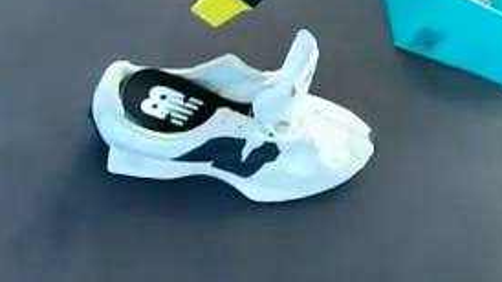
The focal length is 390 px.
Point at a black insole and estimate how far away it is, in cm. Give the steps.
Pixel: (162, 101)
Edges: (174, 133), (192, 80)
Size in pixels = √((192 - 174)² + (133 - 80)²) = 56 px
Physical size ≈ 5.3 cm
Depth = focal length · physical size / size in pixels = 390 · 5.3 / 56 = 36.9 cm
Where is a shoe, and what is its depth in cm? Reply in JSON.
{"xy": [222, 119], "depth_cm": 31.1}
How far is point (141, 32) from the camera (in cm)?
46.2
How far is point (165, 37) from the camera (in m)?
0.46
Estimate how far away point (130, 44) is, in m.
0.45
